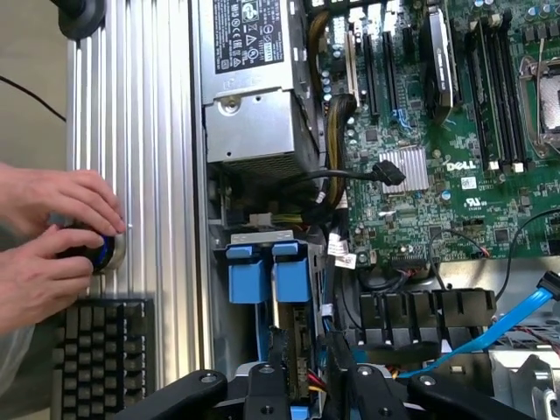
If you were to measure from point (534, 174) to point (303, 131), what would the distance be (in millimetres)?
231

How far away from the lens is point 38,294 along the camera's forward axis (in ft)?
1.122

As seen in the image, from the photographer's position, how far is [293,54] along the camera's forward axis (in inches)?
9.78

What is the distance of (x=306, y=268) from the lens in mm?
229

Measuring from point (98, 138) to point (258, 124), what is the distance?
1.096 ft

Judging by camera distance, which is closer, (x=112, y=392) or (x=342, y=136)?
(x=342, y=136)

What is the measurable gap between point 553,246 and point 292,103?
277 millimetres

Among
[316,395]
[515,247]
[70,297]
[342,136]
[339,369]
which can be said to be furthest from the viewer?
[70,297]

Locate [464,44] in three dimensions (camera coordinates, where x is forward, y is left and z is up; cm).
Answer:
(34.8, -18.9, 17.4)

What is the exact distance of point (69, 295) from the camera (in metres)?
0.369

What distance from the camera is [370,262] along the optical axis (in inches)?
13.74

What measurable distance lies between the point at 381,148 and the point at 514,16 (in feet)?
0.605

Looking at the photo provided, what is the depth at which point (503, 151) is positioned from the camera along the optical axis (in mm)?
320

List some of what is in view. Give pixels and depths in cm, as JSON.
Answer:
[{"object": "keyboard", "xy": [96, 350], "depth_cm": 39.3}]

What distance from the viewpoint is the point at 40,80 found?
1568mm

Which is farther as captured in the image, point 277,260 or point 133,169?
point 133,169

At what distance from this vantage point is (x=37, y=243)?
1.142ft

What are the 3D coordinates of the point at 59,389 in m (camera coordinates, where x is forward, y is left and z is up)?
(0.401, 0.259, -0.207)
